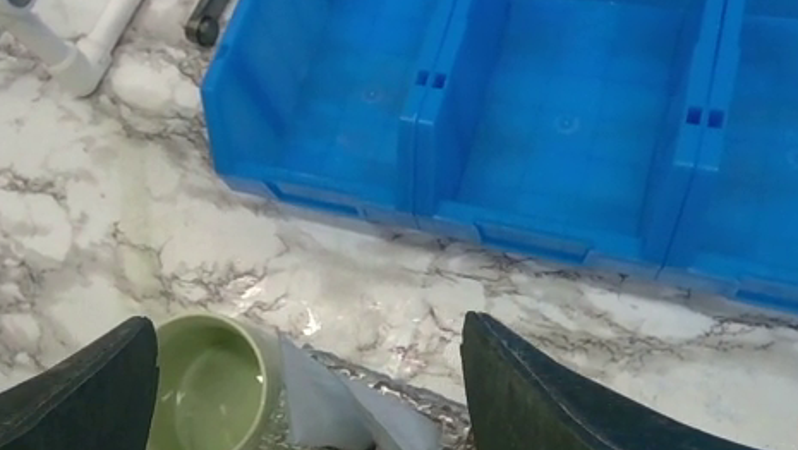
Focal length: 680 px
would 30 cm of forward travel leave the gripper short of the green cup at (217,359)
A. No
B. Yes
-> A
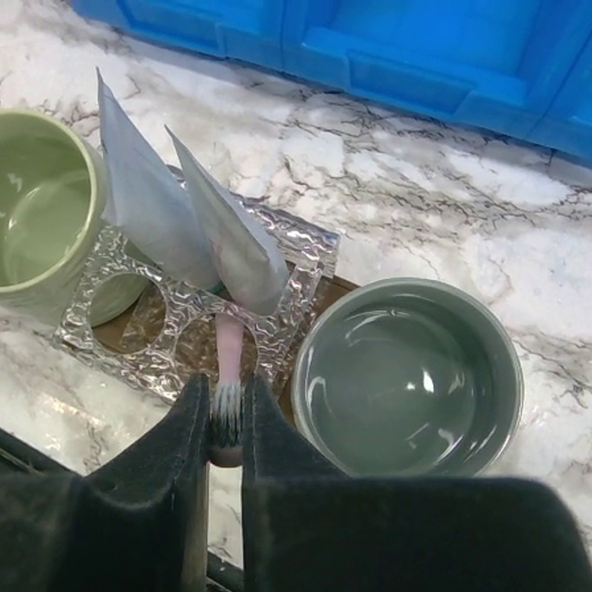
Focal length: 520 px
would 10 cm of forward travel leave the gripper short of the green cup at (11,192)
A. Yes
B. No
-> A
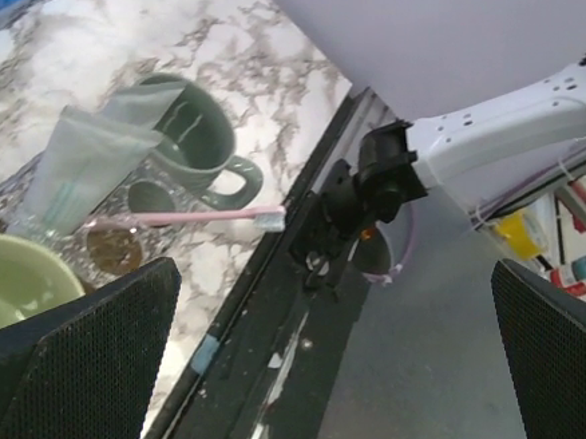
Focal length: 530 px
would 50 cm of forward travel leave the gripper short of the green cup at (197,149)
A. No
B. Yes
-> A
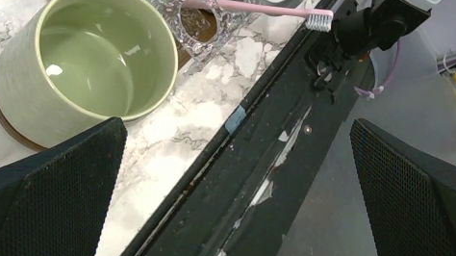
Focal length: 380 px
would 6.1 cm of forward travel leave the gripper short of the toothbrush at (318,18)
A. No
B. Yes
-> B
